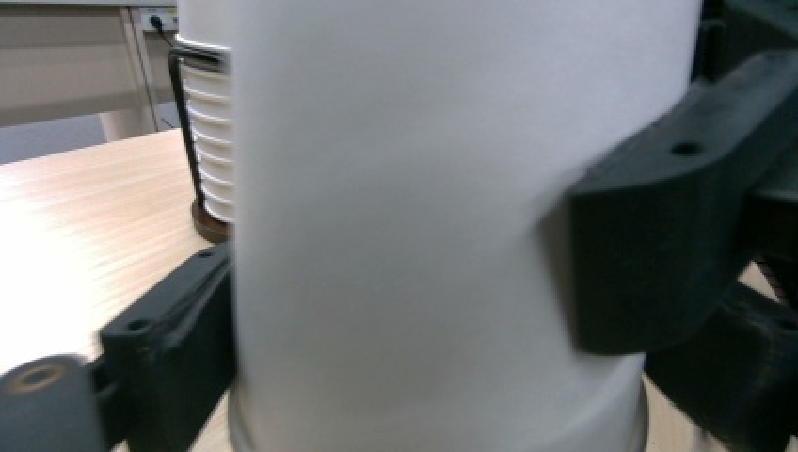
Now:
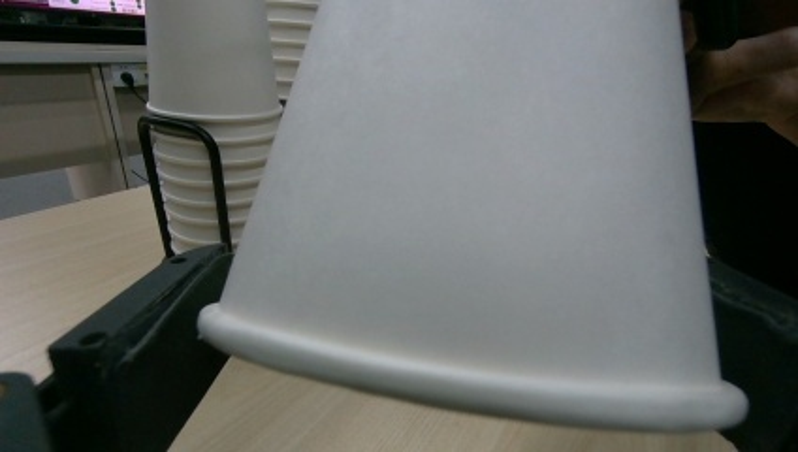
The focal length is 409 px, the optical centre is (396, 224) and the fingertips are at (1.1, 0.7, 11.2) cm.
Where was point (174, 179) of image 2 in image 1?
[204, 117]
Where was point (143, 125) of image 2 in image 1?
[173, 58]
